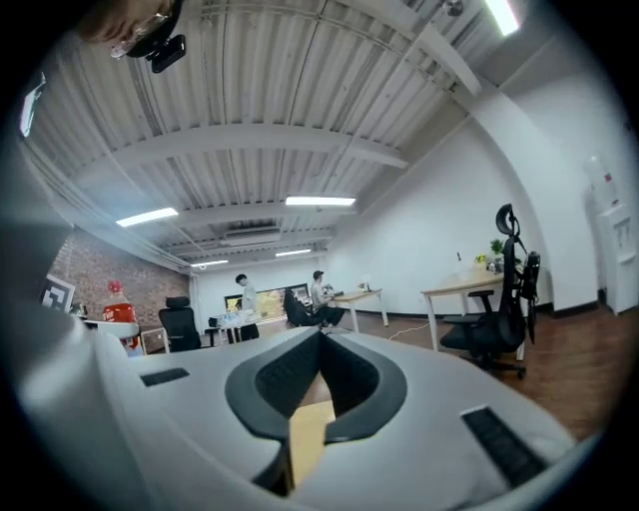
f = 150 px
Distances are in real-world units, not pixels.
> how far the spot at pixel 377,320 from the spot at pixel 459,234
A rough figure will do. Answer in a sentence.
The distance separating the spot at pixel 377,320 and the spot at pixel 459,234 is roughly 2.4 meters.
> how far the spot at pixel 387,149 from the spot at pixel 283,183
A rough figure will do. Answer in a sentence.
The distance separating the spot at pixel 387,149 and the spot at pixel 283,183 is roughly 1.8 meters.
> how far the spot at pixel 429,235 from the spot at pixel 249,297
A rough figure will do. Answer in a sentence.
The distance separating the spot at pixel 429,235 and the spot at pixel 249,297 is roughly 3.4 meters.
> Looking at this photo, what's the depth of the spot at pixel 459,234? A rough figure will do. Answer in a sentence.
From the viewpoint of this photo, the spot at pixel 459,234 is 1.7 meters away.
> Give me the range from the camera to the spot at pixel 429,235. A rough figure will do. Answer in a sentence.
The spot at pixel 429,235 has a depth from the camera of 2.1 meters.
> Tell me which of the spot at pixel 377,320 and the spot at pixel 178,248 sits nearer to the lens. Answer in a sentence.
Between the spot at pixel 178,248 and the spot at pixel 377,320, the nearer to the camera turns out to be the spot at pixel 377,320.
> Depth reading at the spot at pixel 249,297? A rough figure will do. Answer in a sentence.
The depth of the spot at pixel 249,297 is 2.8 meters.
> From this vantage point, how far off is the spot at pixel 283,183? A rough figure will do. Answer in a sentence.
From the look of it, the spot at pixel 283,183 is 2.5 meters from the camera.
